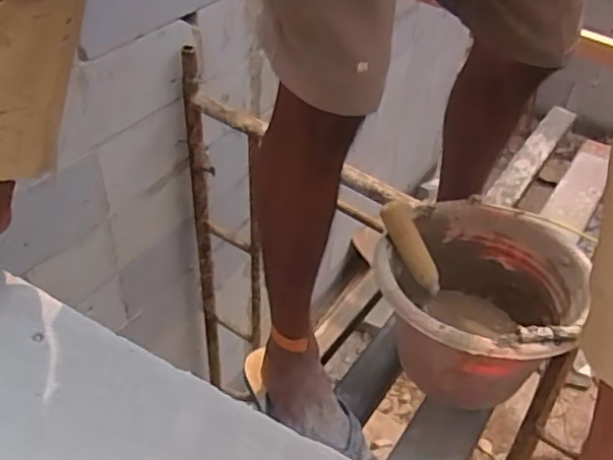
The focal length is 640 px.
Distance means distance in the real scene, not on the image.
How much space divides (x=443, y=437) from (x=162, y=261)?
122.4cm

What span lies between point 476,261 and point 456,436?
29.3cm

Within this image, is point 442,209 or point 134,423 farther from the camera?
point 442,209

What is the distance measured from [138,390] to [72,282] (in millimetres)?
1157

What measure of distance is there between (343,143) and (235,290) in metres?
1.781

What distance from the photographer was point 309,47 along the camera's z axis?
0.546 m

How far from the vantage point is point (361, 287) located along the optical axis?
3.558 ft

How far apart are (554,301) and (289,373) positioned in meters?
0.410

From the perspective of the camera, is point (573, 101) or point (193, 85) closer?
point (193, 85)

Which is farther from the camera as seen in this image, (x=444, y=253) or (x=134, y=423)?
(x=444, y=253)

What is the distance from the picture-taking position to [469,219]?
0.994 metres

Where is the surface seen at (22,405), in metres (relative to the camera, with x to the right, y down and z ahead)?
(-0.230, 0.142, 0.523)

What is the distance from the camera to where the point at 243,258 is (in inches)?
95.33

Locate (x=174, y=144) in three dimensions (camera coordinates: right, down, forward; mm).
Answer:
(-371, -241, 1786)

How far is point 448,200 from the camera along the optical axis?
37.71 inches

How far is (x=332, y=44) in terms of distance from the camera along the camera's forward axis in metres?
0.541

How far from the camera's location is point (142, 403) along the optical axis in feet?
1.703

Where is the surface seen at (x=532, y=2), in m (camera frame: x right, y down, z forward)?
(0.237, -0.239, 0.657)

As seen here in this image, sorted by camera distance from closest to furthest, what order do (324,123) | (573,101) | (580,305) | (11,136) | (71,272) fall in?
1. (11,136)
2. (324,123)
3. (580,305)
4. (71,272)
5. (573,101)

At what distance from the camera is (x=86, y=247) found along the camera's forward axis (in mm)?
1610

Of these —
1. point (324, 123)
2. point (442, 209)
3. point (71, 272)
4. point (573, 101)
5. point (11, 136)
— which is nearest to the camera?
point (11, 136)

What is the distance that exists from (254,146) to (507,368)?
101.2 cm

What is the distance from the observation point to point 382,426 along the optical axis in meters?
1.206
